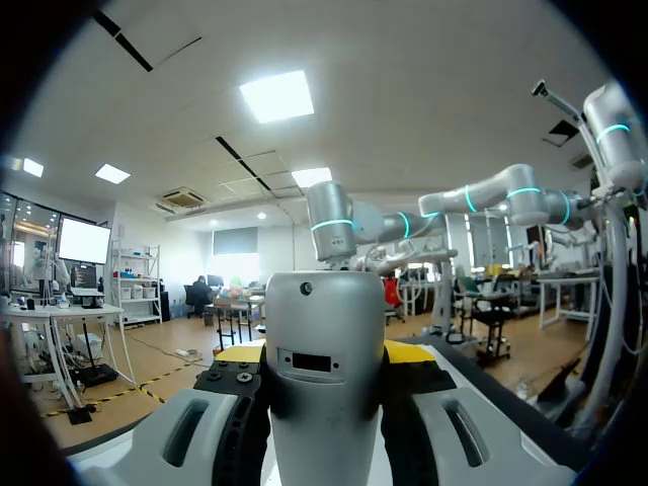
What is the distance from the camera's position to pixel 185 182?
2914 mm

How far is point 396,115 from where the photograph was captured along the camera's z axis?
190.9 cm

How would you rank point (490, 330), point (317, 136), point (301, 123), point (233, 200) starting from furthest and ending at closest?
point (233, 200), point (317, 136), point (301, 123), point (490, 330)

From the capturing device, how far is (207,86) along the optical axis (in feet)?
4.05

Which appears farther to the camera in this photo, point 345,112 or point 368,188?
point 368,188

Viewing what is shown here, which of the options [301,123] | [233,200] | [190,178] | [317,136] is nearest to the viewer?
[301,123]

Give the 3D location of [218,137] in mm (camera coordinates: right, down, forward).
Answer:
(-1295, -1327, 2009)

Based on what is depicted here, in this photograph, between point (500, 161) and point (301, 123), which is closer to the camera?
point (301, 123)

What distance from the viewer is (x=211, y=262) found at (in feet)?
16.45

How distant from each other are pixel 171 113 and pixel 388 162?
2937 mm

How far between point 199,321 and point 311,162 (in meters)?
4.24

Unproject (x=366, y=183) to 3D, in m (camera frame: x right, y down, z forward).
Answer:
(0.669, -1.209, 3.711)

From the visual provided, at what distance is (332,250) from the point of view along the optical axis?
464 mm

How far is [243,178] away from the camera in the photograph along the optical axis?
3170mm

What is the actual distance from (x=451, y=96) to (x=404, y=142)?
974mm

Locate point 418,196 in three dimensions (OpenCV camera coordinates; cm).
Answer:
(180.2, -108.0, 395.7)

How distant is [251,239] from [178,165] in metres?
2.90

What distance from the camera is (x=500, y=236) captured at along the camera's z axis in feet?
12.21

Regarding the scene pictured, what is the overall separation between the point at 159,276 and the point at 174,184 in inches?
94.24

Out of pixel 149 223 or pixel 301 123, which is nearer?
pixel 301 123

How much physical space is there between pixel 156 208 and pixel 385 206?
5229 mm

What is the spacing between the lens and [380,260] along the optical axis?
5.850 feet

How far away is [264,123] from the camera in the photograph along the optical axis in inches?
76.59
